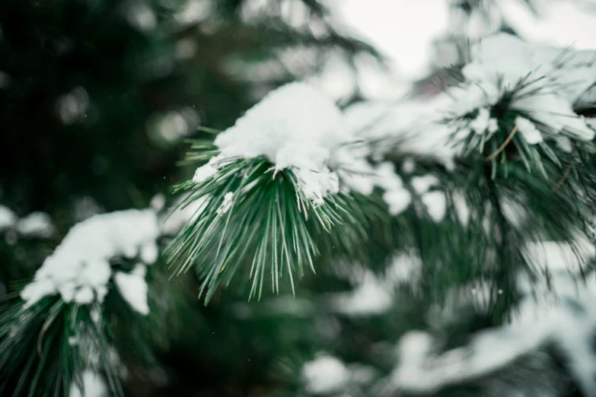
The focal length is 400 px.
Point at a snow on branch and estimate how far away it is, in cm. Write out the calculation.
Position in the image: (94, 258)
Endpoints: (22, 297), (157, 230)
Size in the image = √((157 - 22)² + (297 - 230)²) = 151 px
True size ≈ 11.0 cm
Distance from the camera = focal length · true size / size in the image = 400 · 11.0 / 151 = 29.1 cm
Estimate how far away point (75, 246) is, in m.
0.29
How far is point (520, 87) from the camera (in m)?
0.26
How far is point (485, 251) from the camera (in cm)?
30.1
